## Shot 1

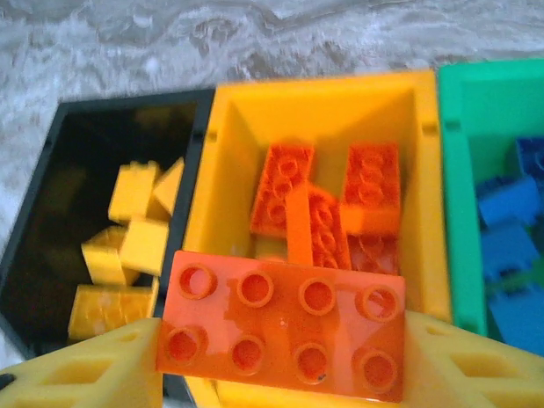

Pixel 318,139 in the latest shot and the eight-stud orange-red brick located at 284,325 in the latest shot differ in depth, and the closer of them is the eight-stud orange-red brick located at 284,325 in the latest shot.
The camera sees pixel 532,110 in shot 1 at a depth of 17.5 cm.
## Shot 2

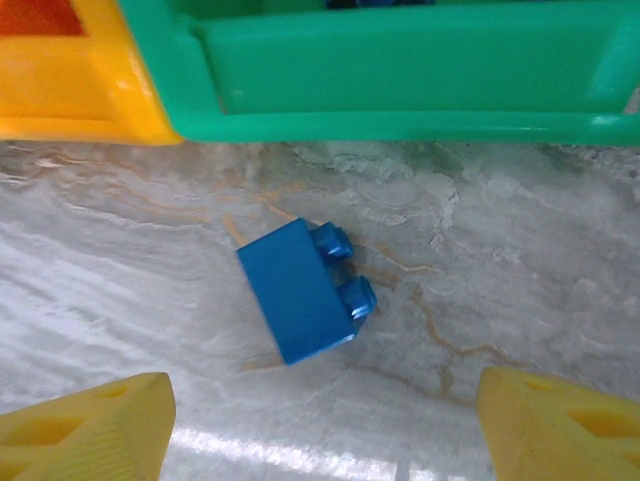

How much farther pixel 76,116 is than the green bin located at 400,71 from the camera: 2.3 cm.
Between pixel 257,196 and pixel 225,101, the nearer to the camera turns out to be pixel 225,101.
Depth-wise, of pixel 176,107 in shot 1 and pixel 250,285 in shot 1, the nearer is pixel 250,285 in shot 1.
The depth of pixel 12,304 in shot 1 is 20.1 cm.
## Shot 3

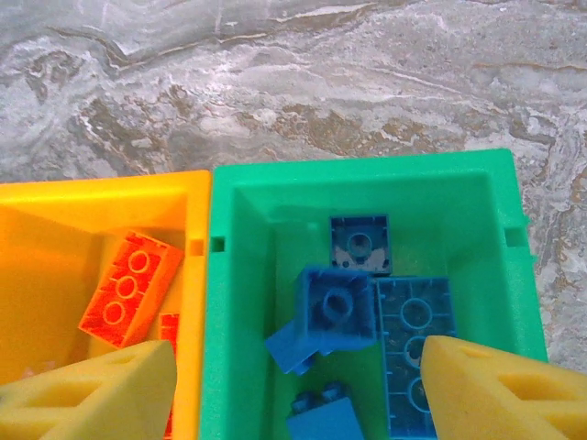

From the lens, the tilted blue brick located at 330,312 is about 16.0 cm away.
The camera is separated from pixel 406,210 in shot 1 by 18.1 cm.
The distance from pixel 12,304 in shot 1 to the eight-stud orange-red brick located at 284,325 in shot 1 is 19.8 cm.
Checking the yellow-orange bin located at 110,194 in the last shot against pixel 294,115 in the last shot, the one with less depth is the yellow-orange bin located at 110,194 in the last shot.
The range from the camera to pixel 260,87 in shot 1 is 19.4 cm.
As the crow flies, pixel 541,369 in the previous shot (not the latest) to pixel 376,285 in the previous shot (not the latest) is 5.2 cm.
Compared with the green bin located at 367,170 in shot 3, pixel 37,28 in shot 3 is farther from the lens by 16.8 cm.
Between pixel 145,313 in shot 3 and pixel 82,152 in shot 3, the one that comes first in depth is pixel 145,313 in shot 3.
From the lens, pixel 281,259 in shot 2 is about 9.6 cm away.
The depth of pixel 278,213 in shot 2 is 12.9 cm.
